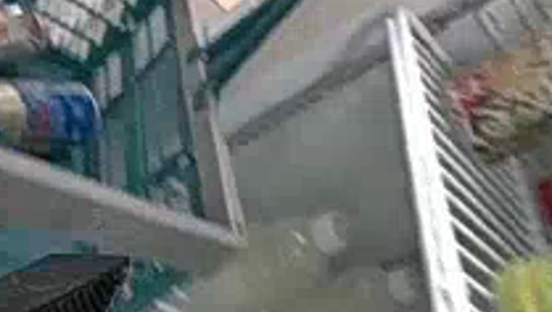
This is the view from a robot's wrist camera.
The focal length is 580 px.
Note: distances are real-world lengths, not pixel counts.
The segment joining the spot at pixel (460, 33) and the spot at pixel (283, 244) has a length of 22.0 centimetres.
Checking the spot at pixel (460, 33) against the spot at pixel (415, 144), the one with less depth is the spot at pixel (415, 144).
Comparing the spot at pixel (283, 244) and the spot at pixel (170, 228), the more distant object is the spot at pixel (283, 244).
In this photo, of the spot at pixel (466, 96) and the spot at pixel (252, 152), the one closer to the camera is the spot at pixel (466, 96).
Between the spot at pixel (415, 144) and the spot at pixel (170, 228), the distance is 14.3 centimetres.
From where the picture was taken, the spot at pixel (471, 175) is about 37.1 centimetres away.
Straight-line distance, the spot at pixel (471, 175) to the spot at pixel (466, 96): 5.4 centimetres.
